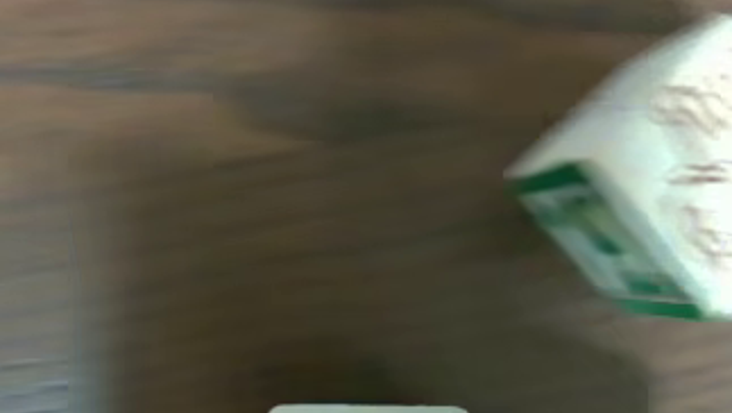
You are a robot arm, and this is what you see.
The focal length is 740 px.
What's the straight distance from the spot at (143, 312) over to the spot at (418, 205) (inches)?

1.9 inches

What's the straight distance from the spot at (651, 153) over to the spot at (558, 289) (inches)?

1.4 inches

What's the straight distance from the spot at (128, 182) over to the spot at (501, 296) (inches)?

2.5 inches

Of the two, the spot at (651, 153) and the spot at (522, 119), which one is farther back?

Probably the spot at (522, 119).

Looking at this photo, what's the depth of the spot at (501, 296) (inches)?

4.8 inches, roughly.

